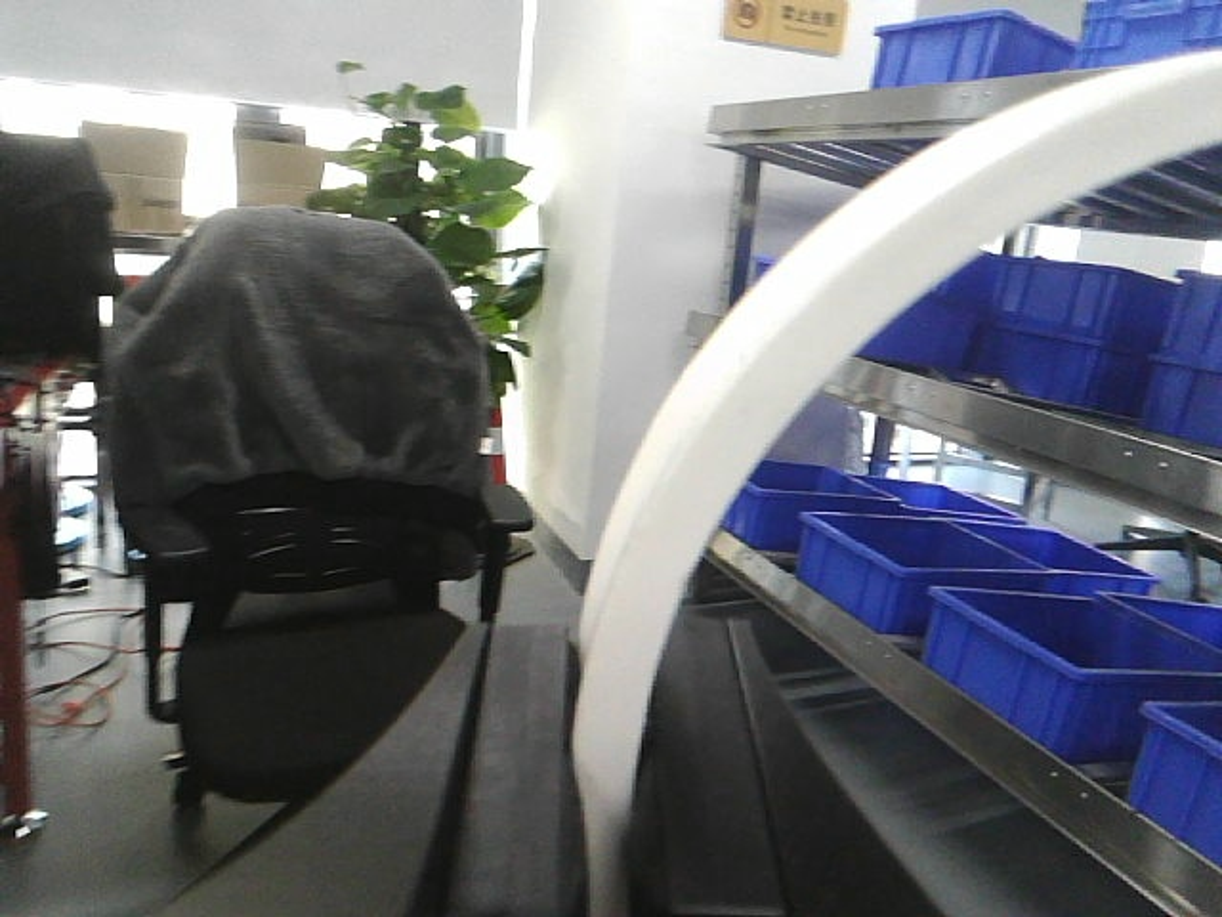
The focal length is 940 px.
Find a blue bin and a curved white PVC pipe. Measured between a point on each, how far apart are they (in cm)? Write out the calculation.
Blue bin: at (1177, 774), depth ≈ 130.3 cm
Curved white PVC pipe: at (1093, 132), depth ≈ 7.4 cm
Offset in the image plane ≈ 91.7 cm
Depth offset = 130.3 - 7.4 = 122.9 cm
Distance = √(offset in the image plane² + depth offset²) = √(91.7² + 122.9²) = 153.3 cm
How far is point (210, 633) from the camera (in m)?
1.633
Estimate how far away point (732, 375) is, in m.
0.078
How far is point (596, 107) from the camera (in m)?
2.553
